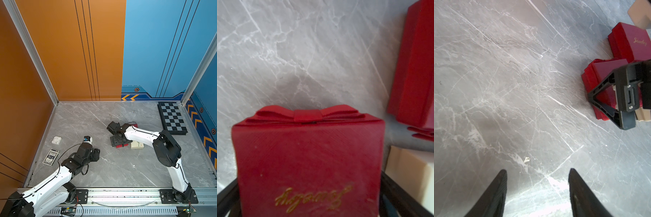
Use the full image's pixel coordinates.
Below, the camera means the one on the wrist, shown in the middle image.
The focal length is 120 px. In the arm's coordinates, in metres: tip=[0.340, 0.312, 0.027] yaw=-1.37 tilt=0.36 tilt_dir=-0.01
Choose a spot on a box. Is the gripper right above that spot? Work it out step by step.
Box: at (308, 159)
Where the gripper would land: (313, 175)
Gap right in the picture ≈ -0.005 m
Gap up in the picture ≈ 0.026 m
Picture right, in the arm's axes = (cos(yaw), sin(yaw)) = (cos(-1.37), sin(-1.37)) = (0.199, -0.980)
Picture up, in the arm's axes = (-sin(yaw), cos(yaw)) = (0.980, 0.199)
Move = gap right · picture right + gap up · picture up = -0.005 · (0.199, -0.980) + 0.026 · (0.980, 0.199) = (0.024, 0.010) m
Goal = tip + move = (0.340, 0.312) + (0.024, 0.010) = (0.364, 0.322) m
Distance to move = √(0.024² + 0.010²) = 0.026 m
Lined up (within 0.02 m)? 0.026 ≥ 0.02, so no
